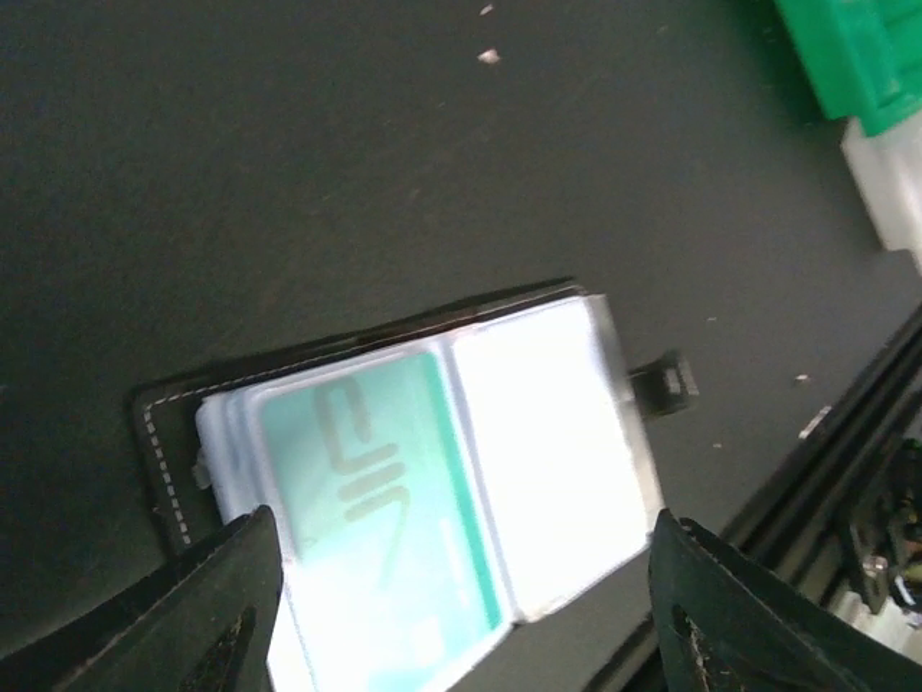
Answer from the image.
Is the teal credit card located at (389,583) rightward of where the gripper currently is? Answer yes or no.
No.
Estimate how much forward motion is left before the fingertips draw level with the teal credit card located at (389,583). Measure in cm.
Around 3.3 centimetres.
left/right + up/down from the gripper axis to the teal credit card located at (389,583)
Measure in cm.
Left by 2.0 centimetres, down by 4.6 centimetres.
